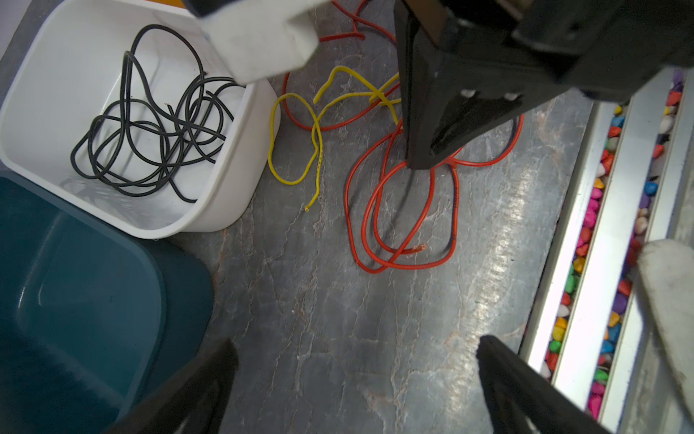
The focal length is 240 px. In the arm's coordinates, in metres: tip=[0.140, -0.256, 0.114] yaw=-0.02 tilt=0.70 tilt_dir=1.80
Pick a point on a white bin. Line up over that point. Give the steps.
White bin: at (66, 85)
Going straight down, the gripper lands at: (376, 311)
Error right in the image ≈ -0.309 m
Error up in the image ≈ 0.203 m
Image right, in the arm's axes = (cos(yaw), sin(yaw)) = (cos(-0.02), sin(-0.02)) = (1.000, -0.020)
Image up, in the arm's axes = (-sin(yaw), cos(yaw)) = (0.020, 1.000)
Move = error right × image right + error up × image up = -0.309 × (1.000, -0.020) + 0.203 × (0.020, 1.000) = (-0.305, 0.209) m
New position = tip + move = (0.140, -0.256) + (-0.305, 0.209) = (-0.165, -0.047) m
Length of the move = √((-0.305)² + 0.209²) = 0.370 m
Lined up before moving (within 0.02 m)? 0.370 ≥ 0.02, so no
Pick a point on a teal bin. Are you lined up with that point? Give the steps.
Teal bin: at (107, 297)
Going straight down, the gripper lands at: (376, 311)
Error right in the image ≈ -0.267 m
Error up in the image ≈ 0.006 m
Image right, in the arm's axes = (cos(yaw), sin(yaw)) = (cos(-0.02), sin(-0.02)) = (1.000, -0.020)
Image up, in the arm's axes = (-sin(yaw), cos(yaw)) = (0.020, 1.000)
Move = error right × image right + error up × image up = -0.267 × (1.000, -0.020) + 0.006 × (0.020, 1.000) = (-0.267, 0.011) m
New position = tip + move = (0.140, -0.256) + (-0.267, 0.011) = (-0.127, -0.245) m
Length of the move = √((-0.267)² + 0.011²) = 0.267 m
Lined up (within 0.02 m)? 0.267 ≥ 0.02, so no
